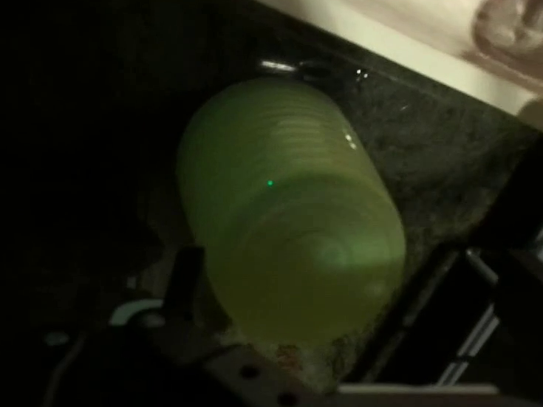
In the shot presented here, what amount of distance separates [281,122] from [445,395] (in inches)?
3.97

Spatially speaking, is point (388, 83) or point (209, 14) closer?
point (209, 14)

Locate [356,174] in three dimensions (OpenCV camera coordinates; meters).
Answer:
(0.024, -0.008, 0.153)

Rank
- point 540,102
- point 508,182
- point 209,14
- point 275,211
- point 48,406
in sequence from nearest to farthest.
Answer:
point 48,406
point 275,211
point 209,14
point 508,182
point 540,102

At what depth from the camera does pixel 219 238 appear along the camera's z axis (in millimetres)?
152

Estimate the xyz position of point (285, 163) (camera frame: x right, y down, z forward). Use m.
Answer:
(0.004, -0.011, 0.152)

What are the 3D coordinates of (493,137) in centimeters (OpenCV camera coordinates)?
(9.5, -2.8, 23.9)

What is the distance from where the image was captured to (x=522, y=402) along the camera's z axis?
9.6 cm

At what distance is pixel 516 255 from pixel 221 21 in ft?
0.423

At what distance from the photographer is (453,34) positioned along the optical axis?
42.0cm

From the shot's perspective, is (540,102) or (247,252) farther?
(540,102)

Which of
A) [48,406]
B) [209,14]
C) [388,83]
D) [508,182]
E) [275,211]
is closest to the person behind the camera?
[48,406]

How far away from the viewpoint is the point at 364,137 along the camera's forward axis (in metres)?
0.229

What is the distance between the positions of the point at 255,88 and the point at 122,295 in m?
0.111

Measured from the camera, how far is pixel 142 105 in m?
0.209

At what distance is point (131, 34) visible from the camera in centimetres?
19.8

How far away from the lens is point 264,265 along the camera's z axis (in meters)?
0.151

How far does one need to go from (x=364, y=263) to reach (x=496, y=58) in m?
0.319

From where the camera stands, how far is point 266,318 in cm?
15.8

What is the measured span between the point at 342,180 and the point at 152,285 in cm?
12.4

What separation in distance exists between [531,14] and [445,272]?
0.908ft

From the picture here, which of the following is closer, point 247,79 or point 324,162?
point 324,162

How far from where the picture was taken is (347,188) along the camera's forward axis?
14.8cm
